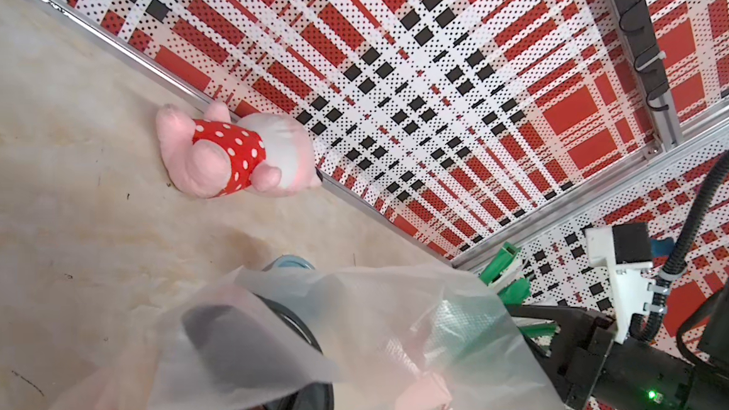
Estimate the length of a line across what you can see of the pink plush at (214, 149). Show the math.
Actual size ≈ 16.1 cm
Endpoints: (161, 150), (312, 148)
Apparent size = sqrt((312 - 161)^2 + (150 - 148)^2) = 151 px
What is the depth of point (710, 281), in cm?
67.3
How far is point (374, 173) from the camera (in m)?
0.756
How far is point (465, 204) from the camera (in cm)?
84.8
